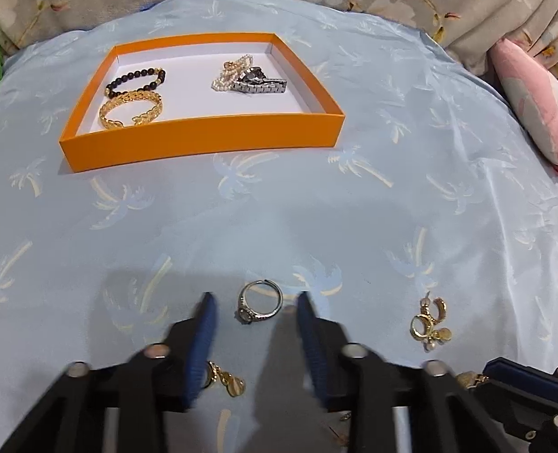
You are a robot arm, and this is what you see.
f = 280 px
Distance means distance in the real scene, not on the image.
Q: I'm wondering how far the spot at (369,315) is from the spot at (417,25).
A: 65 cm
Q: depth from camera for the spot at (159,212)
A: 15 cm
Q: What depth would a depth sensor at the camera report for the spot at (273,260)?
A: 15 cm
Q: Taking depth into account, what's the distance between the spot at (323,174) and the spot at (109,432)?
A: 20 cm
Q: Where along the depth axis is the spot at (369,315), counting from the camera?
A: 14 cm
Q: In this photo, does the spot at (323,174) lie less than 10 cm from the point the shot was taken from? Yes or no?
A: no
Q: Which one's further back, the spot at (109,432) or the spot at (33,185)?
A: the spot at (33,185)
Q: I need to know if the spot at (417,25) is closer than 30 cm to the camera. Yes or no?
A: no
